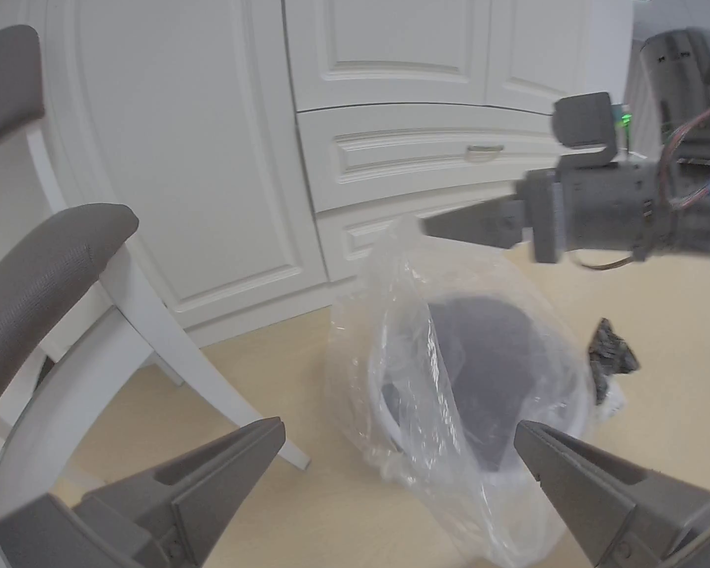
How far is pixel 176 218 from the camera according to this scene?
415 mm

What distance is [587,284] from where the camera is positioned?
596 mm

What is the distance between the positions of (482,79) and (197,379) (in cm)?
68.2

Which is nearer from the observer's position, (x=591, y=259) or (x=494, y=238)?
(x=494, y=238)

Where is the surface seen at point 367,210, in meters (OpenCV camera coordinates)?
(0.024, -0.155, 0.531)

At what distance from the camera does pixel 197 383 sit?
0.620ft

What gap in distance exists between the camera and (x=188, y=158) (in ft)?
1.203

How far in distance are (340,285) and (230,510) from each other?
1.919ft

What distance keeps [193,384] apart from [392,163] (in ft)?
1.554

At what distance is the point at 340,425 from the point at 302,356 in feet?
0.612

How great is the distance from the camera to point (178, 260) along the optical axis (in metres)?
0.460

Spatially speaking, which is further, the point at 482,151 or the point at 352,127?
the point at 482,151

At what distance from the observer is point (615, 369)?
28.2cm

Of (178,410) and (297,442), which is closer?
(297,442)

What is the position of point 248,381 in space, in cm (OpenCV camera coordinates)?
(-23.8, 20.8, 52.7)

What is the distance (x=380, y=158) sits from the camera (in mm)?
460

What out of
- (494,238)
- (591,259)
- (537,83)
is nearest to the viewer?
(494,238)

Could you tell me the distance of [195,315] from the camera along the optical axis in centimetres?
54.1

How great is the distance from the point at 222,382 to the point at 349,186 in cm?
39.5

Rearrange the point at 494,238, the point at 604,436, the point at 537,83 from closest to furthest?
the point at 494,238 → the point at 604,436 → the point at 537,83

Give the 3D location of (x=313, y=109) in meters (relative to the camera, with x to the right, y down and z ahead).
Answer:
(-0.078, -0.293, 0.387)

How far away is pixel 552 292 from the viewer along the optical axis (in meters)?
0.595

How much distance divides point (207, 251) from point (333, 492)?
48.4 cm
